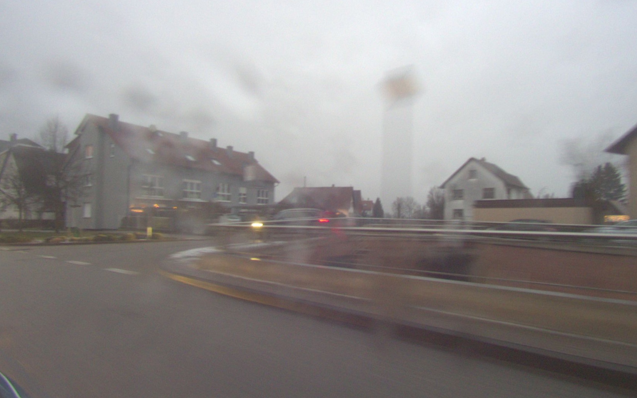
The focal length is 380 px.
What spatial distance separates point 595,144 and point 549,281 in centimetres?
587

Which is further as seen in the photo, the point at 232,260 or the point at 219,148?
the point at 219,148

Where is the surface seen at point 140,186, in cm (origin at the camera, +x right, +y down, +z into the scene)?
(-1654, -109, 3580)

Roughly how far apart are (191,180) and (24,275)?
107ft

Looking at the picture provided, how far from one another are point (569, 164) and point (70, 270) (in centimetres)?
1794

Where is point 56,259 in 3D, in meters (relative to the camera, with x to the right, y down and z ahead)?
(-8.40, 1.88, 12.33)

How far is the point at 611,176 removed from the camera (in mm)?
14581

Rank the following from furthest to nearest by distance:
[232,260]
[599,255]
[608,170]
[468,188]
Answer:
[468,188] > [608,170] > [232,260] > [599,255]

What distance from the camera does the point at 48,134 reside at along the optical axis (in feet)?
94.2

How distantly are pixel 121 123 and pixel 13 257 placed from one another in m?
30.4

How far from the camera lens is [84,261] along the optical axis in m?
11.7

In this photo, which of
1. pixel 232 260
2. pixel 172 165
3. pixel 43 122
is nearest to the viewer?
pixel 232 260

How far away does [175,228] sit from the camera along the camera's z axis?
2922cm

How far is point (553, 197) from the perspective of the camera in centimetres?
2319

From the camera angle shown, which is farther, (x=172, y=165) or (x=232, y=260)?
(x=172, y=165)

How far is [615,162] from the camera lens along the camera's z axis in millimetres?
14594

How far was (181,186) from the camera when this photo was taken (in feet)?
130

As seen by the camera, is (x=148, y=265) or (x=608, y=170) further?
(x=608, y=170)

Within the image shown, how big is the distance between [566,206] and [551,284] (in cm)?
1057

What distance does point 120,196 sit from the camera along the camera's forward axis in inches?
1405

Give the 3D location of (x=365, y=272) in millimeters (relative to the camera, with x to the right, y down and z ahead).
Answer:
(1933, 2928, 15543)

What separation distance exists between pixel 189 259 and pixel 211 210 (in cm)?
1798

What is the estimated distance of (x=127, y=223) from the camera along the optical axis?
33.2m
